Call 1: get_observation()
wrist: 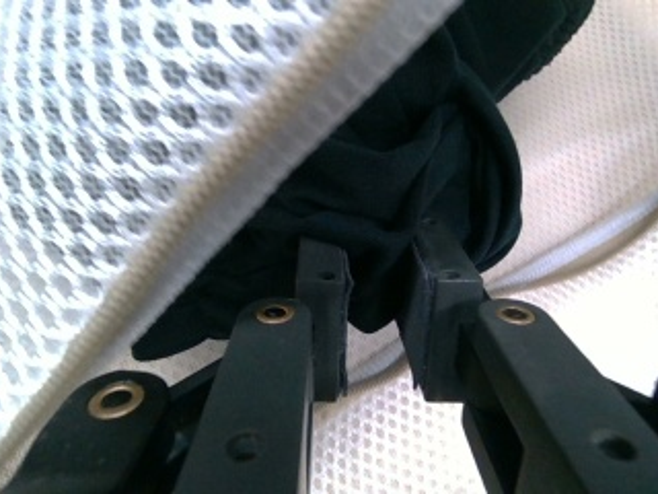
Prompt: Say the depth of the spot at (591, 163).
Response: 18.6 centimetres

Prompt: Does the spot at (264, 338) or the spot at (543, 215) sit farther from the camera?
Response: The spot at (543, 215)

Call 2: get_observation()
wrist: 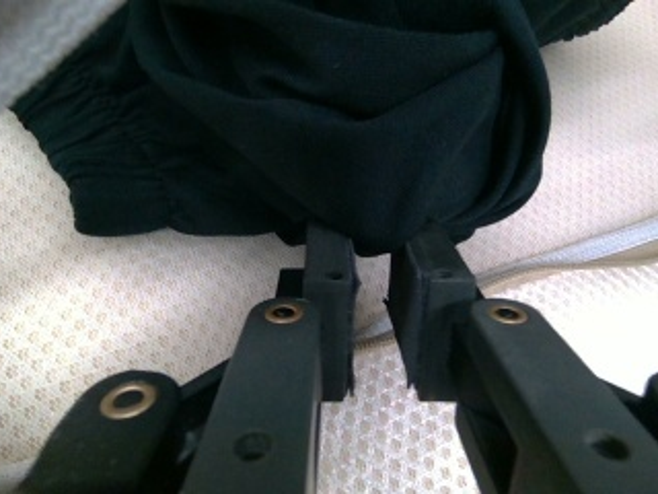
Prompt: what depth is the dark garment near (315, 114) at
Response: 7.9 centimetres

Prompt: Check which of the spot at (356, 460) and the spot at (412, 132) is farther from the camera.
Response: The spot at (356, 460)

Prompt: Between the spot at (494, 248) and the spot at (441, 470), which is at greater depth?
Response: The spot at (494, 248)

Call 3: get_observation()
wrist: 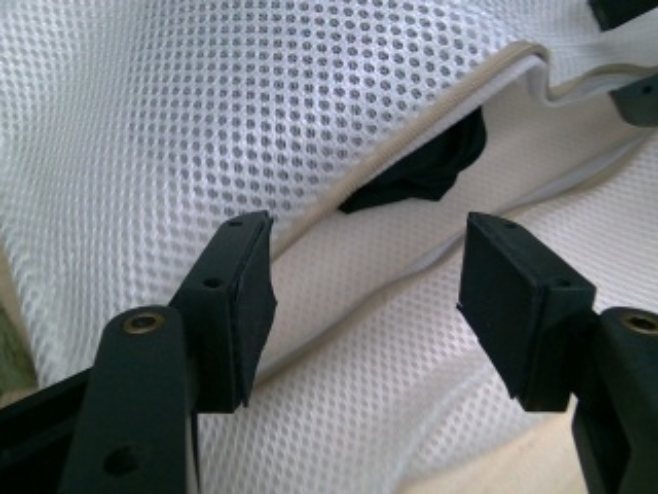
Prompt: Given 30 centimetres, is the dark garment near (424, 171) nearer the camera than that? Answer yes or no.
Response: Yes

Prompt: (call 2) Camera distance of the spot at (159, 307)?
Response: 11.4 centimetres

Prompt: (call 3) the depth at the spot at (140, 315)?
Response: 7.1 centimetres

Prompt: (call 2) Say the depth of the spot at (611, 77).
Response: 16.8 centimetres

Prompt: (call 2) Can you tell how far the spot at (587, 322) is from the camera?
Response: 12.2 centimetres

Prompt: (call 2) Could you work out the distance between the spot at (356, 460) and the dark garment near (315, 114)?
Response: 7.4 centimetres

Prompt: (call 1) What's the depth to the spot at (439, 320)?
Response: 7.9 centimetres

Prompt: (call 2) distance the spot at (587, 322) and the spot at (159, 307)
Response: 11.6 centimetres

